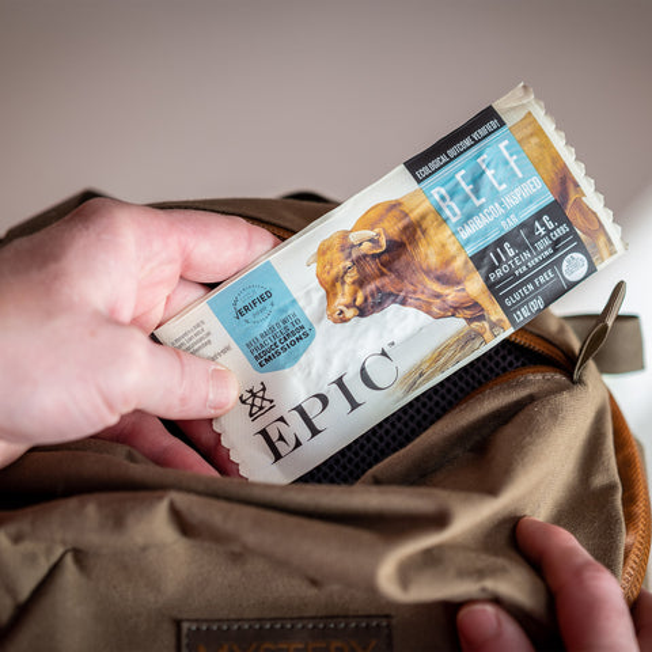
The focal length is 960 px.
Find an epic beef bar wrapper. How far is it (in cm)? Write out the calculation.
Location: (400, 288)
Edges: (216, 419), (575, 162)
Size in pixels = √((575 − 216)² + (419 − 162)²) = 442 px
True size ≈ 15.8 cm
Depth = focal length × true size ÷ size in pixels = 960 × 15.8 ÷ 442 = 34.3 cm
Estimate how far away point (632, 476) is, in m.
0.34
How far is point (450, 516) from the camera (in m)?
0.29
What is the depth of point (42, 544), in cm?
29.4
